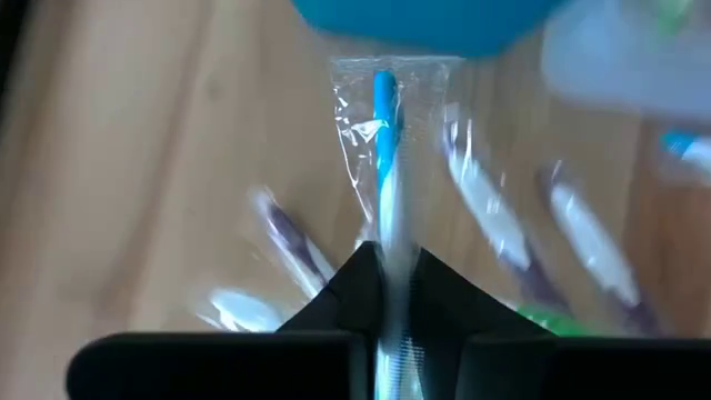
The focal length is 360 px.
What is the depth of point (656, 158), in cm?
16.9
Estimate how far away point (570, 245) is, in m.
0.165
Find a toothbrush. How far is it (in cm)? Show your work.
Location: (603, 260)
Endpoints: (583, 263), (613, 243)
Size in the image = √((613 - 583)² + (263 - 243)²) = 36 px
Physical size ≈ 1.6 cm
Distance = focal length · physical size / size in the image = 360 · 1.6 / 36 = 16.0 cm
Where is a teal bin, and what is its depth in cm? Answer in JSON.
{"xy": [470, 28], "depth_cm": 15.8}
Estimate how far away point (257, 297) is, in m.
0.172
